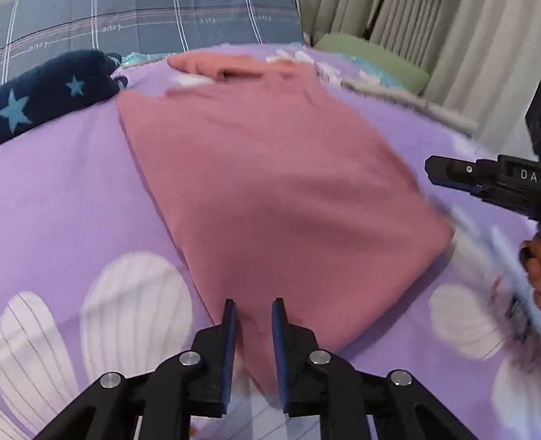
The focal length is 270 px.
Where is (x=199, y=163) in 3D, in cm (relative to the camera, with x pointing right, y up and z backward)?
(-4.7, 3.8, -17.0)

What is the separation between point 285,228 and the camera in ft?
0.489

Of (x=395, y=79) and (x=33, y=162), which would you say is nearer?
(x=33, y=162)

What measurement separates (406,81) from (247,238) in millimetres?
1045

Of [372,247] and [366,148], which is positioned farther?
[366,148]

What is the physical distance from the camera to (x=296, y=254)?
0.473ft

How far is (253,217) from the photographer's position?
14.7 cm

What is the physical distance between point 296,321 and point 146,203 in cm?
12.1

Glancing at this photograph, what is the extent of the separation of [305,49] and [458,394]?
973 millimetres

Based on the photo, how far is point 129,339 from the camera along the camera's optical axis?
0.107 m

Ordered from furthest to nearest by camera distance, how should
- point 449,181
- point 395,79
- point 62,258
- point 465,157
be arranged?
point 395,79, point 465,157, point 449,181, point 62,258

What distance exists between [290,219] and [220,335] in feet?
0.269

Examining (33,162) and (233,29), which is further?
(233,29)

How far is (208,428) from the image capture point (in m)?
0.086

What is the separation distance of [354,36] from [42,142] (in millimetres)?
1452

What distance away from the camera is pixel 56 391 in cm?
7.6

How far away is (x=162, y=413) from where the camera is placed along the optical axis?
1.90 inches

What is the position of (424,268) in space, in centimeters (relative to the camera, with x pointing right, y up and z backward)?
(10.4, -3.0, -15.5)

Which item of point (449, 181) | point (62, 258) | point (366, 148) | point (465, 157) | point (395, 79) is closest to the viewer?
point (62, 258)

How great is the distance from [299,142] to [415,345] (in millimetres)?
173

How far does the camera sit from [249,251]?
0.139m

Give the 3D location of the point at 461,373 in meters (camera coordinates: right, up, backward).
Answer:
(0.128, -0.096, -0.118)

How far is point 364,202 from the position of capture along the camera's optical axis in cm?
17.8
